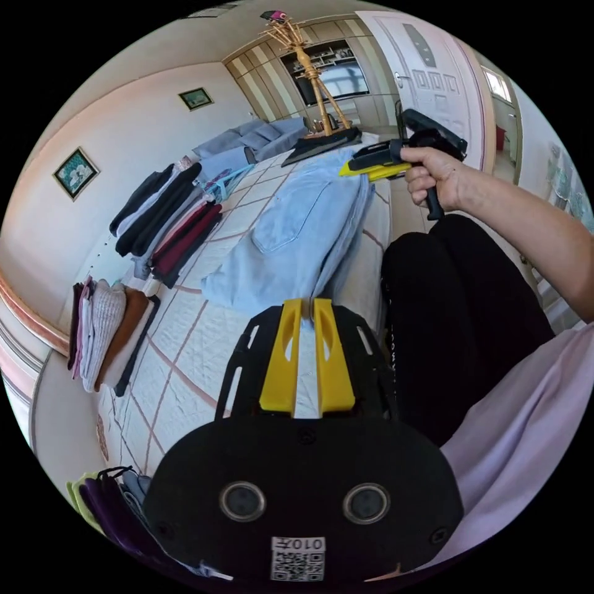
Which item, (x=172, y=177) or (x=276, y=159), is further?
(x=276, y=159)

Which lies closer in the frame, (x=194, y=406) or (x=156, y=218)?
(x=194, y=406)

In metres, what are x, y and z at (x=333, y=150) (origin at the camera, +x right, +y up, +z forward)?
(0.188, 0.807, 0.701)

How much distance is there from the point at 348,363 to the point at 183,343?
0.485 meters

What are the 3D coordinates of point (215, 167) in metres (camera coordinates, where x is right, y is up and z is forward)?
(-1.246, 2.034, 1.960)

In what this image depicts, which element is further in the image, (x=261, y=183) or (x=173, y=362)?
(x=261, y=183)

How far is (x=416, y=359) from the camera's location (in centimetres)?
25.5

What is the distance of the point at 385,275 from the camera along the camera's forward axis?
0.380 metres

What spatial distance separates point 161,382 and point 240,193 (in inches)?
38.64

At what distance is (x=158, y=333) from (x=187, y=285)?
0.209 meters

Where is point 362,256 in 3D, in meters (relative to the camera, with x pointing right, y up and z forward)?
(0.142, 0.102, 0.361)

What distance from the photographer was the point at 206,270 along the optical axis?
54.5cm

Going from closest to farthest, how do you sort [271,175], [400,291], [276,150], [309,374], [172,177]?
[309,374], [400,291], [172,177], [271,175], [276,150]

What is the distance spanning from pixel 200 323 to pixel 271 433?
1.465 ft

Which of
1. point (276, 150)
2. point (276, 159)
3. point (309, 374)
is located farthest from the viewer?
point (276, 150)

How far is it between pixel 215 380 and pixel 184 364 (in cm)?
13.6

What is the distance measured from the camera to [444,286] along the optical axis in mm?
268

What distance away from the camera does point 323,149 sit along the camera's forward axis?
2.364 ft

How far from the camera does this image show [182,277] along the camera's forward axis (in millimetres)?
619

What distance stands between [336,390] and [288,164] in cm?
113.3

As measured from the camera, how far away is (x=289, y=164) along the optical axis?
81.3 centimetres

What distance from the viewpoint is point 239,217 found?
2.161ft

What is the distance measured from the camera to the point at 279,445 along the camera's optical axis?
44mm
